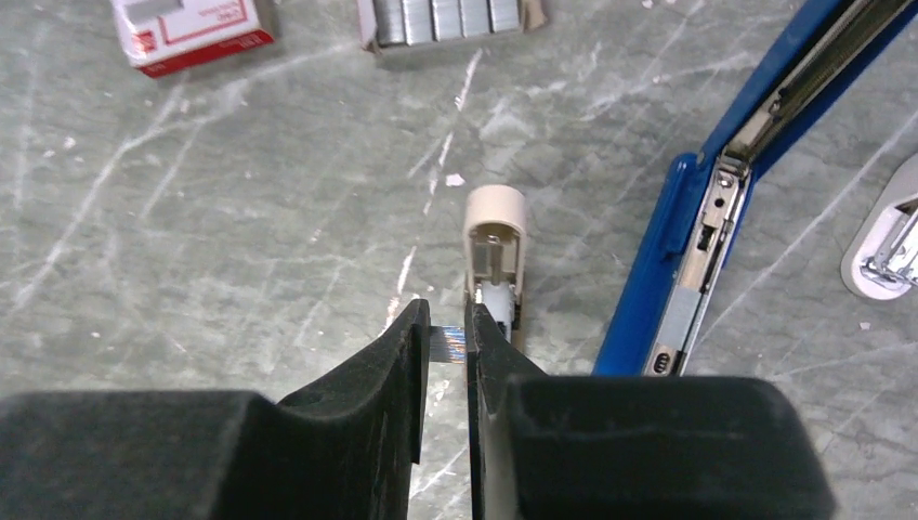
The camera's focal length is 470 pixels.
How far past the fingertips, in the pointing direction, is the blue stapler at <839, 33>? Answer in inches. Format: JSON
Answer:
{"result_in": 2.4}
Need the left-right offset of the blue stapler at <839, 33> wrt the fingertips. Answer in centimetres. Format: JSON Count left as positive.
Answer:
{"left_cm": -11.8}
